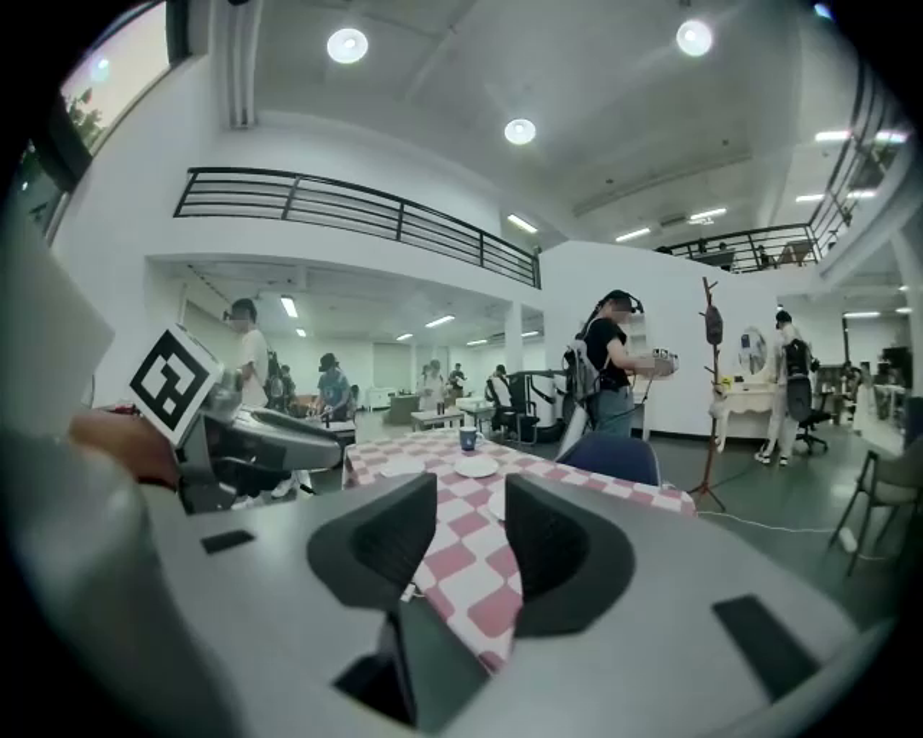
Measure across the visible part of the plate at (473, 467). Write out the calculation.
Actual size: about 14.9 cm
Edge pixels: (455, 467), (498, 467)
Apparent size = 498 - 455 = 43 px
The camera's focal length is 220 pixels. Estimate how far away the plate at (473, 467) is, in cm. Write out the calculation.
Depth = focal length * actual size / apparent size = 220 * 14.9 / 43 = 76.2 cm
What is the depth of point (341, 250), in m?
2.19
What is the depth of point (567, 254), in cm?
378.1
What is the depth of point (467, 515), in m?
0.46
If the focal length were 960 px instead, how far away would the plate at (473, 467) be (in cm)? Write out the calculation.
Depth = focal length * actual size / apparent size = 960 * 14.9 / 43 = 332.7 cm
